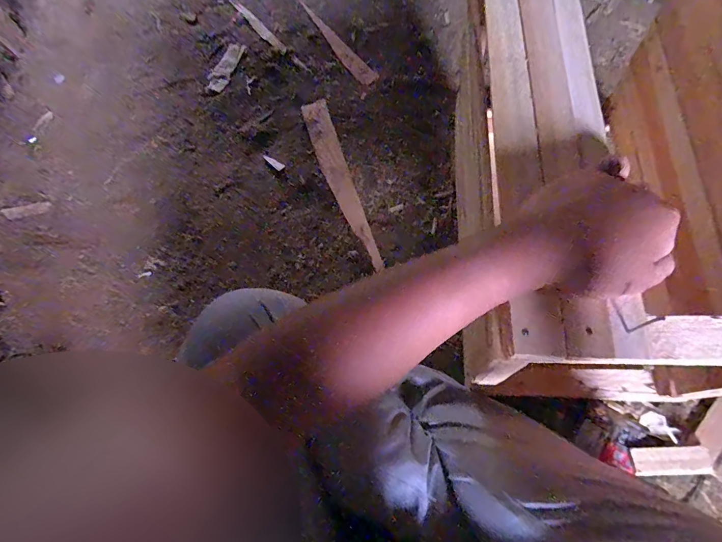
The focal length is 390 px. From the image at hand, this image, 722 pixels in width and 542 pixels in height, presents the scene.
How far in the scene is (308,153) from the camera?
81.3cm

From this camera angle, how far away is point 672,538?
336 mm

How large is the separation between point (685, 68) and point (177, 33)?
1.11 meters

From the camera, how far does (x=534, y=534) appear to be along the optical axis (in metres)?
0.38

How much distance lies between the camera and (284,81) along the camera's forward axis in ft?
2.85

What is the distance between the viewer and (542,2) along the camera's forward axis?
0.42 meters

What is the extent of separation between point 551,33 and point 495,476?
474 mm

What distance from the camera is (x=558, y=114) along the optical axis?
0.37 m

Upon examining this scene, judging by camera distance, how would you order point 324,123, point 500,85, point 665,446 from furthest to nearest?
point 324,123 → point 665,446 → point 500,85

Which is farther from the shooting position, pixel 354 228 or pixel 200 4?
pixel 200 4

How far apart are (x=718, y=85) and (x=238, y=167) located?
0.75 metres

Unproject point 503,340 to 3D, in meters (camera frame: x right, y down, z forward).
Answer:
(0.121, 0.058, 0.331)

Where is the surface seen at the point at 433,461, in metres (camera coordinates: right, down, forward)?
(0.087, 0.228, 0.470)

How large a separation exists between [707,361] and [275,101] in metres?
0.84

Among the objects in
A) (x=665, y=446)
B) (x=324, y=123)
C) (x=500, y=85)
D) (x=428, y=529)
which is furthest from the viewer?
(x=324, y=123)

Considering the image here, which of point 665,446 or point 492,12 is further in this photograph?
point 665,446

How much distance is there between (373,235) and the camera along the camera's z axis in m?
0.74

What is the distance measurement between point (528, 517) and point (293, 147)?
73.2cm

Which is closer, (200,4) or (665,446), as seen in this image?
(665,446)

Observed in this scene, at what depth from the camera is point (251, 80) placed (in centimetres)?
86.1

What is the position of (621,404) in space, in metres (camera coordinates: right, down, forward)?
(0.392, 0.201, 0.588)

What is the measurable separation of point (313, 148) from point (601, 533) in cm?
74.5

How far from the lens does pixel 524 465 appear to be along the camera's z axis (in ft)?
1.37
